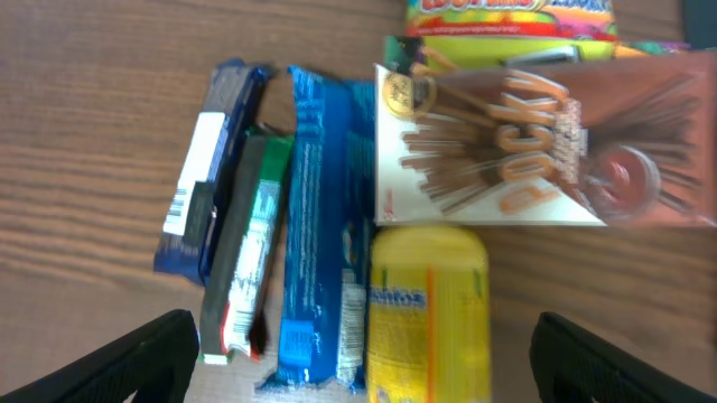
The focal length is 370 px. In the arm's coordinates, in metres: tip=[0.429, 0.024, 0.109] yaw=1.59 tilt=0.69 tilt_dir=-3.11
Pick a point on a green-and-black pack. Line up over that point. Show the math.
Green-and-black pack: at (248, 246)
Where the gripper would land: (360, 312)
Error right in the picture ~ -0.061 m
Error up in the picture ~ 0.032 m
Picture right, in the arm's axes = (cos(yaw), sin(yaw)) = (cos(1.59), sin(1.59)) = (-0.019, 1.000)
Picture up, in the arm's axes = (-sin(yaw), cos(yaw)) = (-1.000, -0.019)
Move = error right * picture right + error up * picture up = -0.061 * (-0.019, 1.000) + 0.032 * (-1.000, -0.019) = (-0.031, -0.062) m
Goal = tip + move = (0.429, 0.024) + (-0.031, -0.062) = (0.398, -0.038) m
Distance to move = sqrt((-0.031)**2 + (-0.062)**2) = 0.069 m
Lined up before the move (within 0.02 m)? 0.069 >= 0.02, so no
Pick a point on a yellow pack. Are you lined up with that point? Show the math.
Yellow pack: at (431, 314)
Where the gripper would land: (360, 312)
Error right in the picture ~ 0.030 m
Error up in the picture ~ 0.001 m
Picture right, in the arm's axes = (cos(yaw), sin(yaw)) = (cos(1.59), sin(1.59)) = (-0.019, 1.000)
Picture up, in the arm's axes = (-sin(yaw), cos(yaw)) = (-1.000, -0.019)
Move = error right * picture right + error up * picture up = 0.030 * (-0.019, 1.000) + 0.001 * (-1.000, -0.019) = (-0.002, 0.030) m
Goal = tip + move = (0.429, 0.024) + (-0.002, 0.030) = (0.427, 0.054) m
Distance to move = sqrt((-0.002)**2 + 0.030**2) = 0.030 m
Lined up (within 0.02 m)? 0.030 >= 0.02, so no
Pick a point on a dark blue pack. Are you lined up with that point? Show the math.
Dark blue pack: at (213, 168)
Where the gripper would land: (360, 312)
Error right in the picture ~ -0.084 m
Error up in the picture ~ 0.076 m
Picture right, in the arm's axes = (cos(yaw), sin(yaw)) = (cos(1.59), sin(1.59)) = (-0.019, 1.000)
Picture up, in the arm's axes = (-sin(yaw), cos(yaw)) = (-1.000, -0.019)
Move = error right * picture right + error up * picture up = -0.084 * (-0.019, 1.000) + 0.076 * (-1.000, -0.019) = (-0.074, -0.085) m
Goal = tip + move = (0.429, 0.024) + (-0.074, -0.085) = (0.355, -0.061) m
Distance to move = sqrt((-0.074)**2 + (-0.085)**2) = 0.113 m
Lined up (within 0.02 m)? 0.113 >= 0.02, so no
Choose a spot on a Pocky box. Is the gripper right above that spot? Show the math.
Pocky box: at (527, 146)
Where the gripper would land: (360, 312)
Error right in the picture ~ 0.071 m
Error up in the picture ~ 0.073 m
Picture right, in the arm's axes = (cos(yaw), sin(yaw)) = (cos(1.59), sin(1.59)) = (-0.019, 1.000)
Picture up, in the arm's axes = (-sin(yaw), cos(yaw)) = (-1.000, -0.019)
Move = error right * picture right + error up * picture up = 0.071 * (-0.019, 1.000) + 0.073 * (-1.000, -0.019) = (-0.074, 0.070) m
Goal = tip + move = (0.429, 0.024) + (-0.074, 0.070) = (0.355, 0.094) m
Distance to move = sqrt((-0.074)**2 + 0.070**2) = 0.102 m
Lined up (within 0.02 m)? 0.102 >= 0.02, so no
